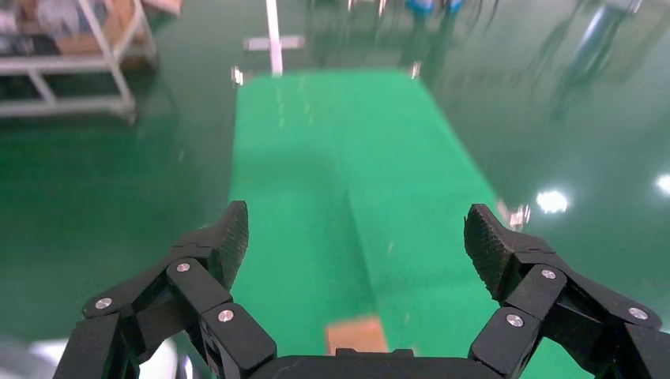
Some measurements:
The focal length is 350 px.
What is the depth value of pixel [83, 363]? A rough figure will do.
3 inches
